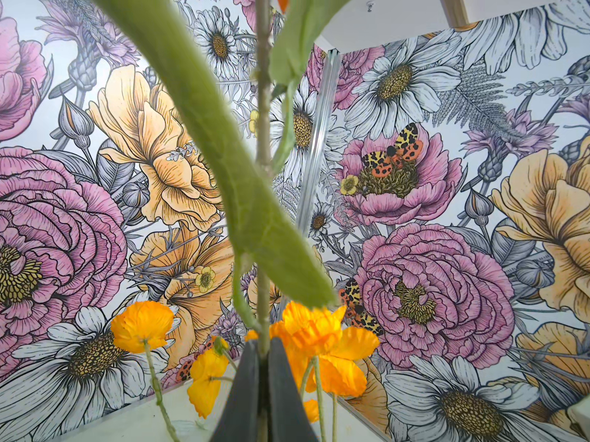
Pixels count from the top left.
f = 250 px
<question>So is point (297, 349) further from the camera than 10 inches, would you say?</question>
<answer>No</answer>
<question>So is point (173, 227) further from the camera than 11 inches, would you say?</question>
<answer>Yes</answer>
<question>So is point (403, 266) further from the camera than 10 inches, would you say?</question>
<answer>Yes</answer>
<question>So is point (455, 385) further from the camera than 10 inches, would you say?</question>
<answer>Yes</answer>
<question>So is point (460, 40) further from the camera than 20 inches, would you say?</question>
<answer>Yes</answer>
